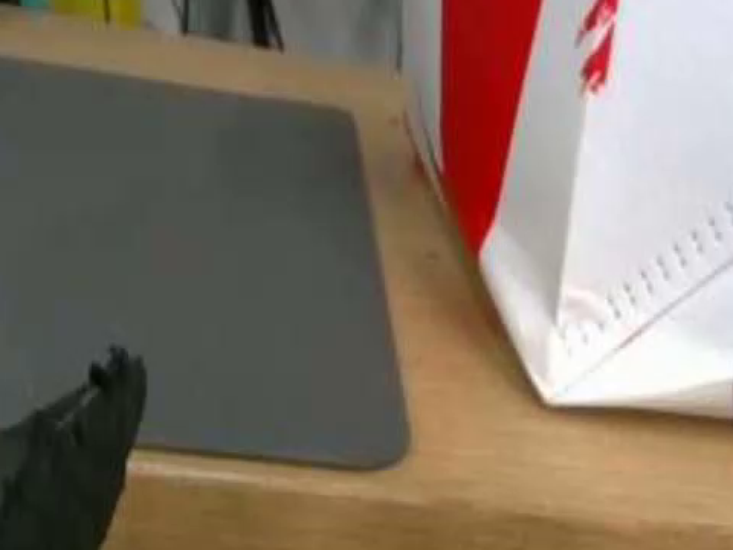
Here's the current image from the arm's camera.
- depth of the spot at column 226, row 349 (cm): 20.6
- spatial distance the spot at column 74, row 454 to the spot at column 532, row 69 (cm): 14.4
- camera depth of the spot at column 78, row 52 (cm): 55.9
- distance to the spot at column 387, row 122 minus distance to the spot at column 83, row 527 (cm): 40.6
